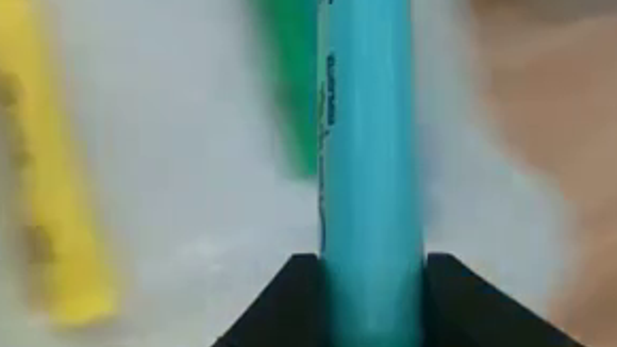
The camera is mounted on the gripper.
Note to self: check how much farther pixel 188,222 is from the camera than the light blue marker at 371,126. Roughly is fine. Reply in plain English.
Pixel 188,222 sits 0.11 metres further back.
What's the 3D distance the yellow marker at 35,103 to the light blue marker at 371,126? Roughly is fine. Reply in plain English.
Straight line: 0.12 metres.
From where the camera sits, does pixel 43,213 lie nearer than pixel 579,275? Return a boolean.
True
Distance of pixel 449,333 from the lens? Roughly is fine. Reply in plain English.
Looks like 0.08 metres.
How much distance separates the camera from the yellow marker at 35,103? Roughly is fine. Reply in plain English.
It's roughly 0.19 metres from the lens.
